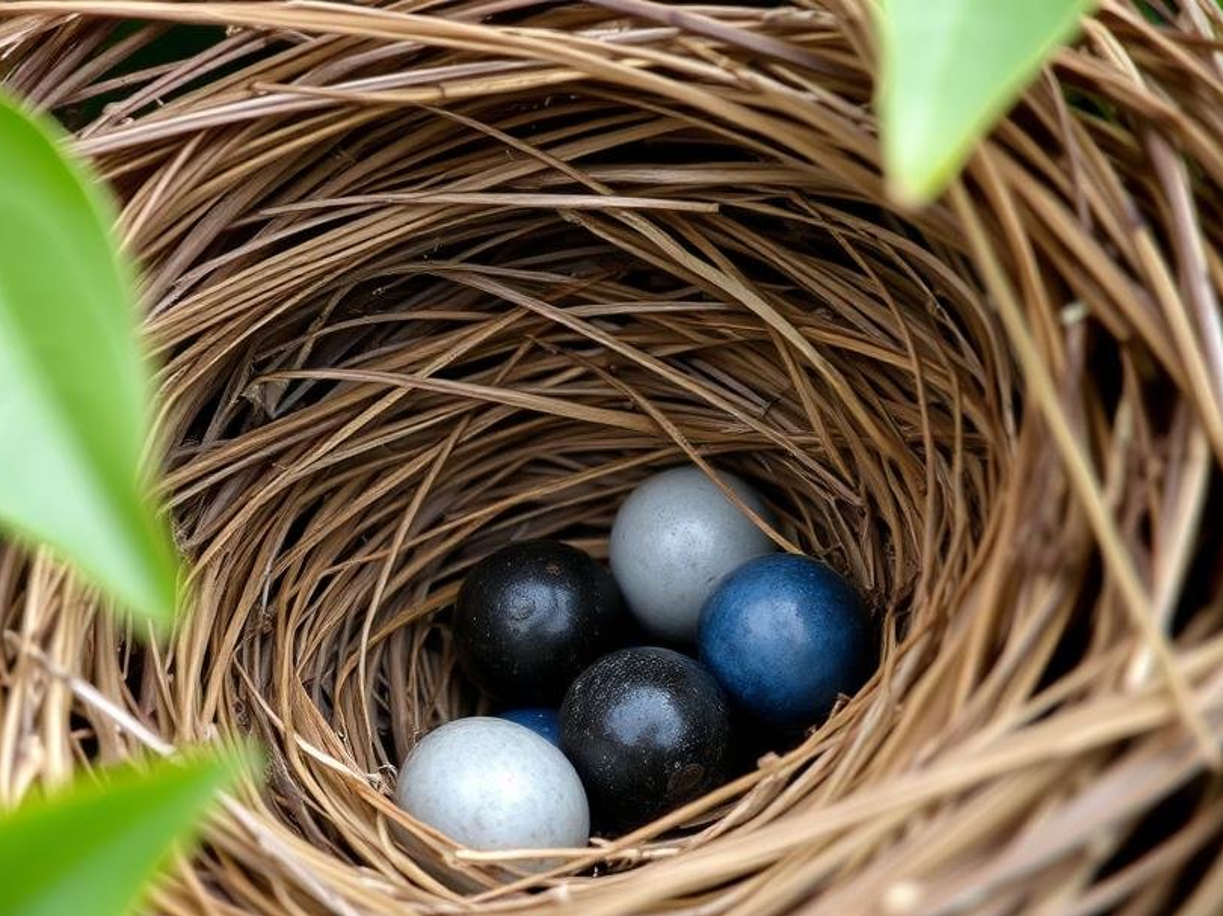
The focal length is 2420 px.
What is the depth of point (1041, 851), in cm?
18.2
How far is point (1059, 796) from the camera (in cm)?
18.6
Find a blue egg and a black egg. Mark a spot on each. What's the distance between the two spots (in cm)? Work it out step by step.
Blue egg: pixel (787, 639), depth: about 25.8 cm
Black egg: pixel (643, 735), depth: about 25.7 cm
Difference in the image plane: about 1.9 cm
Depth difference = 25.8 - 25.7 = 0.1 cm
Distance = sqrt(difference in the image plane^2 + depth difference^2) = sqrt(1.9^2 + 0.1^2) = 1.9 cm
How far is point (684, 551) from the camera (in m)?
0.28
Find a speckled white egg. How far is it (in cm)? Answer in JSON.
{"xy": [494, 786], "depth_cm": 25.1}
